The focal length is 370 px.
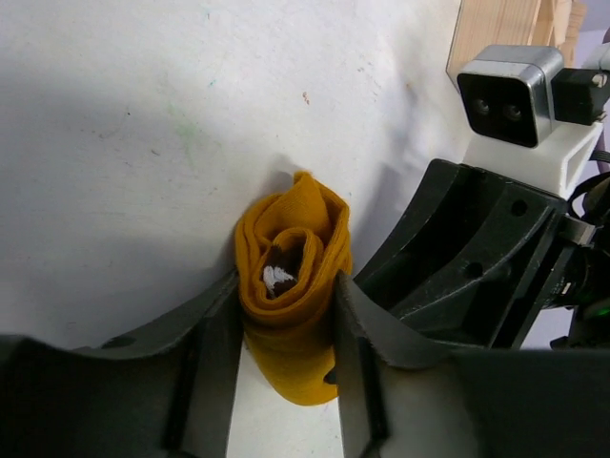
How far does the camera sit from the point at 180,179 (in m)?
0.124

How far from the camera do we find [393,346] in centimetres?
7.4

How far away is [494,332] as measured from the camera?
174 millimetres

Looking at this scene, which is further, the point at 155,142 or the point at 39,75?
the point at 155,142

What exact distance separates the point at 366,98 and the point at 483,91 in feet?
0.192

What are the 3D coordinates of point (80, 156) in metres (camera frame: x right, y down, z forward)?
(-0.059, -0.020, 0.098)

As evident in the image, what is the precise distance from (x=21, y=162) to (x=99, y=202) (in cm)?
2.1

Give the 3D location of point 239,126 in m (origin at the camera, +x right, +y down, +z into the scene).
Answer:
(-0.024, -0.039, 0.139)

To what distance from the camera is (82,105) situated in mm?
96

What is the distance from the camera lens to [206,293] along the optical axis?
4.37 inches

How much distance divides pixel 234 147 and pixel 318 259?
0.052 m

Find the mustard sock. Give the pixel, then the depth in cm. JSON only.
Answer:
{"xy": [291, 286], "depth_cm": 13.6}

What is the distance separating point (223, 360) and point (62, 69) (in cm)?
8.5

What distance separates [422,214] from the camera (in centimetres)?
19.5

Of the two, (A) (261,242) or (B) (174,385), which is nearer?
(B) (174,385)

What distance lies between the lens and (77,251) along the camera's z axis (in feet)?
0.336

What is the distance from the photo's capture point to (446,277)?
0.548 feet

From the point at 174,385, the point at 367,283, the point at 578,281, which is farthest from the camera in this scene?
the point at 578,281
